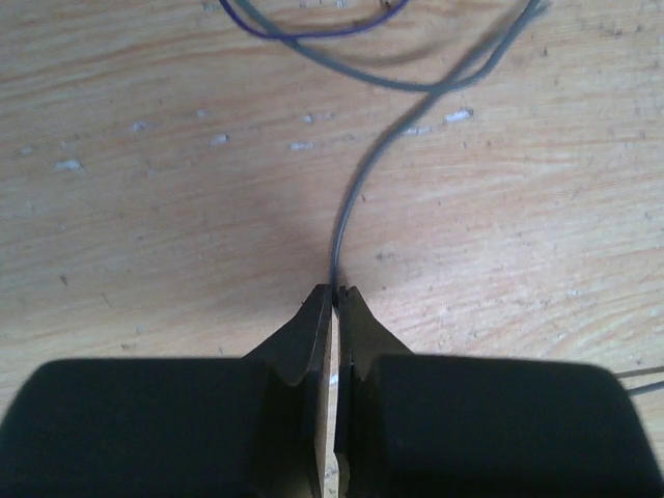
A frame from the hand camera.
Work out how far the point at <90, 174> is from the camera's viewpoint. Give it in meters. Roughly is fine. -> Approximately 0.14 m
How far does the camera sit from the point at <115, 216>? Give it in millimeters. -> Approximately 141 mm
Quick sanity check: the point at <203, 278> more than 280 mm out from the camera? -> No
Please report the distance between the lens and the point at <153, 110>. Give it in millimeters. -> Approximately 131 mm
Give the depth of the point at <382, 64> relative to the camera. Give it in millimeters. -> Approximately 129 mm
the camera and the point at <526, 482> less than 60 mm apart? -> Yes
